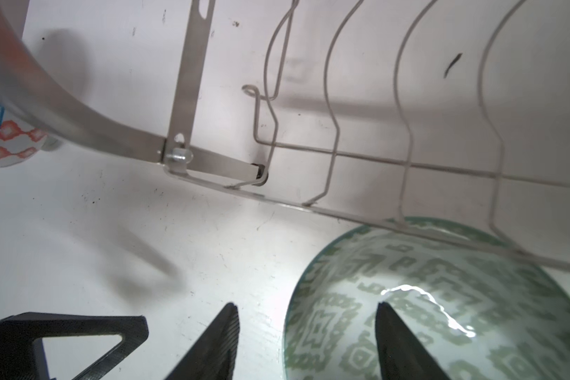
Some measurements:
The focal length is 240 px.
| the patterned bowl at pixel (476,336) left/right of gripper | Right |
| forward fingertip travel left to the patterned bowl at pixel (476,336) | 1.7 cm |
